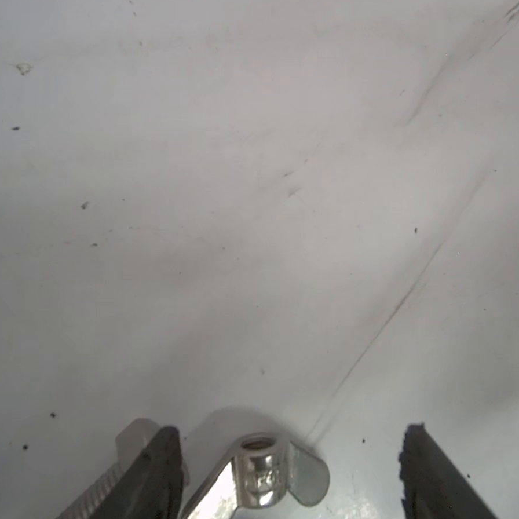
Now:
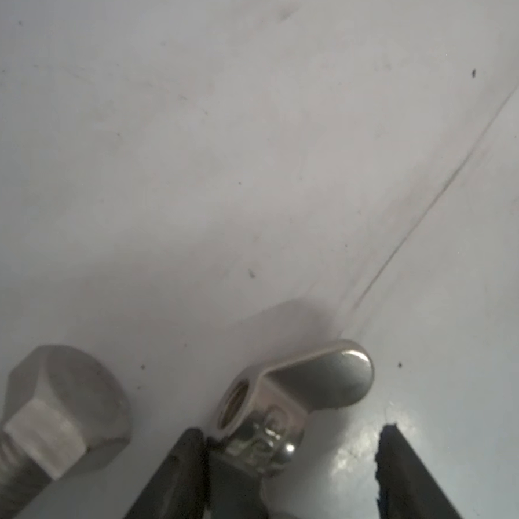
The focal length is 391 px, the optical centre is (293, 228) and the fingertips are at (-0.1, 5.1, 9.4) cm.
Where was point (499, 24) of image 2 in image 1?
[433, 196]
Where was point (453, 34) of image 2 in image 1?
[402, 204]
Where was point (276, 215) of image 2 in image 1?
[280, 329]
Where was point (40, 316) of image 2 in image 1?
[120, 400]
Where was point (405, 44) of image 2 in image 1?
[370, 211]
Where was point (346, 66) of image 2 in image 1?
[331, 226]
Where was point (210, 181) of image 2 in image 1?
[238, 304]
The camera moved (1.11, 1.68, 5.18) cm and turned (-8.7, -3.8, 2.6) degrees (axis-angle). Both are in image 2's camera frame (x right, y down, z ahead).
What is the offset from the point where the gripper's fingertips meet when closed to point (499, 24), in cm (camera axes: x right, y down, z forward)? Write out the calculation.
Same point in image 1: (433, 196)
Lens distortion: small, but non-square pixels can throw off triangulation
Depth: about 12.7 cm
Right of the camera: about 6.7 cm
Down from the camera: about -6.2 cm
From the fingertips = (right, down, depth) - fingertips = (6.7, -6.2, 12.7) - (-0.1, 5.1, 9.4) = (6.8, -11.3, 3.3) cm
Would closing now pinch that exact spot? no
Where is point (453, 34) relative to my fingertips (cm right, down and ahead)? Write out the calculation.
Same point in image 1: (402, 204)
Lens distortion: small, but non-square pixels can throw off triangulation
Depth: about 12.2 cm
Right of the camera: about 5.0 cm
Down from the camera: about -5.7 cm
From the fingertips = (right, down, depth) - fingertips = (5.0, -5.7, 12.2) - (-0.1, 5.1, 9.4) = (5.1, -10.8, 2.8) cm
Would closing now pinch that exact spot? no
